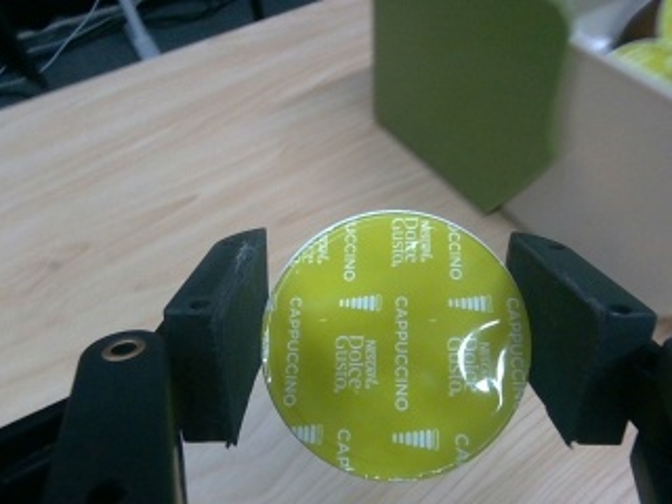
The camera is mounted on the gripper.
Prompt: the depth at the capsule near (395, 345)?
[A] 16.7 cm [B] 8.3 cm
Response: B

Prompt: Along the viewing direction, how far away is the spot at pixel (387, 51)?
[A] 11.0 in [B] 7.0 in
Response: A

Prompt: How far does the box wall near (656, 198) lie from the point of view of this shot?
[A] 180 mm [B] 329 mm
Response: A

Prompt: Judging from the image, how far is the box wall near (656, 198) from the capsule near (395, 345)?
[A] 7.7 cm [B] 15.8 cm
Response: B

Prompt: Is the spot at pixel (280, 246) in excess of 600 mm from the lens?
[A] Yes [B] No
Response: B

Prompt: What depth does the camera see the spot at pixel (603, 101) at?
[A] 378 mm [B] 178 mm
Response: B

